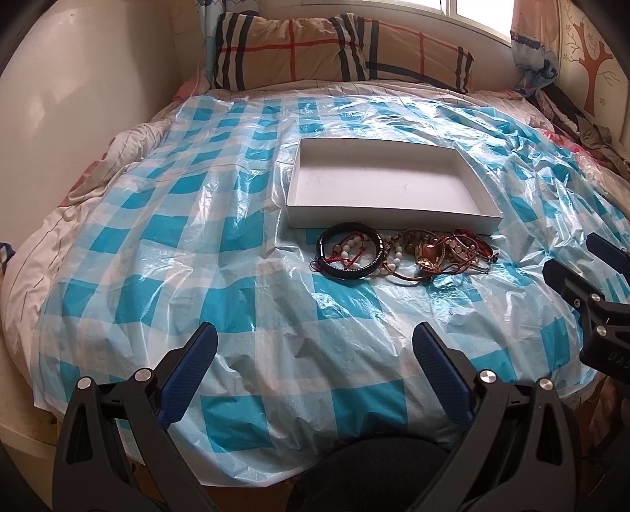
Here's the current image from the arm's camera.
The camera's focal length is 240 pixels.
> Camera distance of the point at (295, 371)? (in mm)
176mm
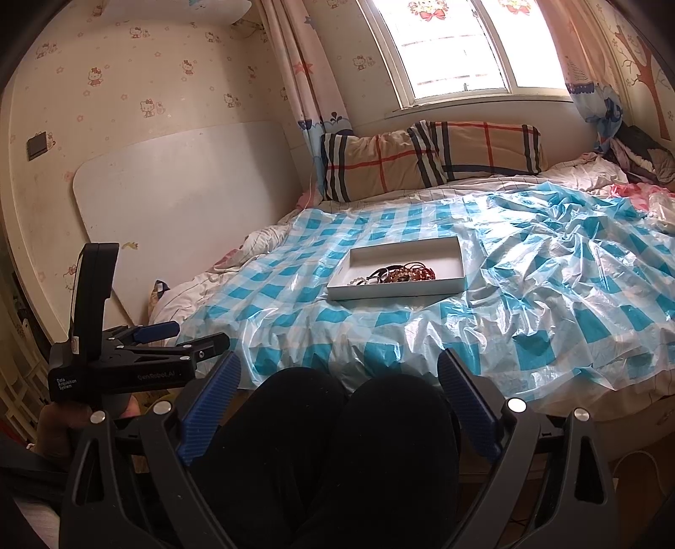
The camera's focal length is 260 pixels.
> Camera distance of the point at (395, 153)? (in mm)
1135mm
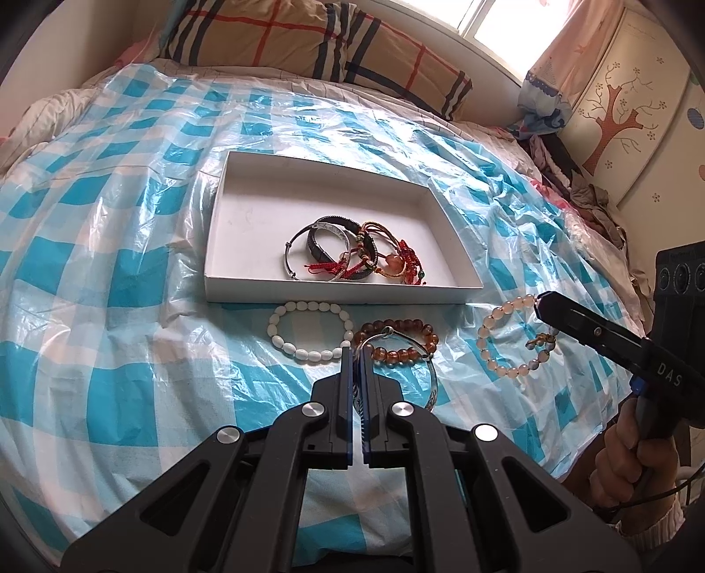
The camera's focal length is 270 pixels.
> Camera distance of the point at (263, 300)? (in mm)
218mm
